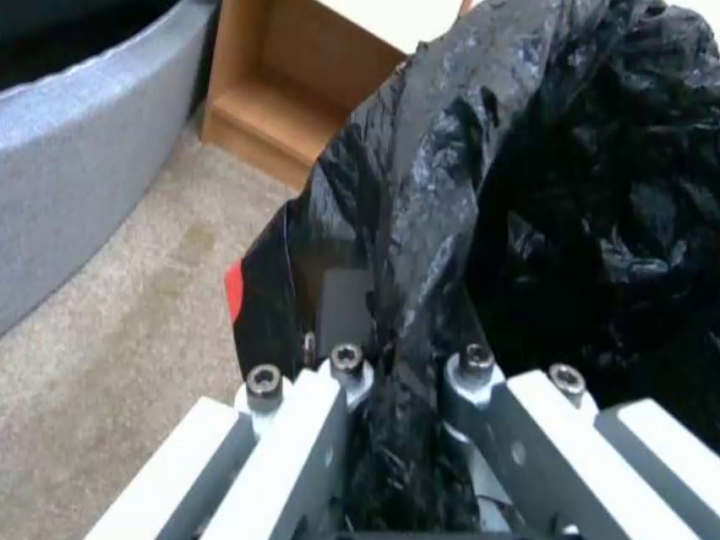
Q1. the depth at the black liner near (416,237)?
[1] 6.4 cm
[2] 17.8 cm
[3] 3.8 cm
[4] 10.7 cm
A1. [4]

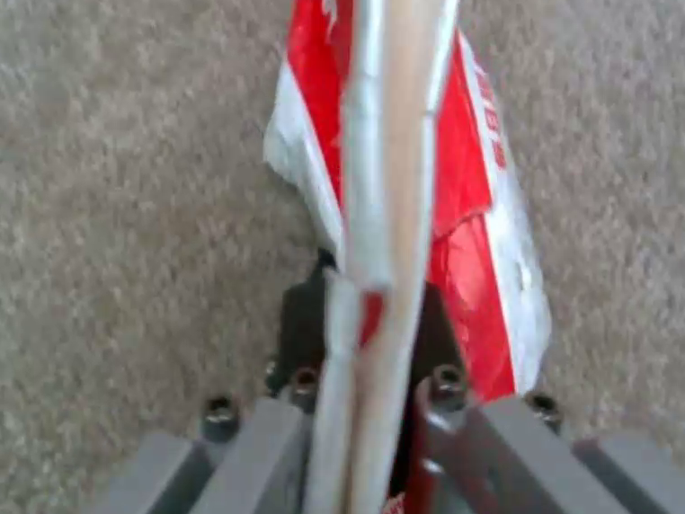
Q2. the depth at the point at (315,94)?
[1] 12.3 cm
[2] 6.7 cm
[3] 22.7 cm
A2. [1]

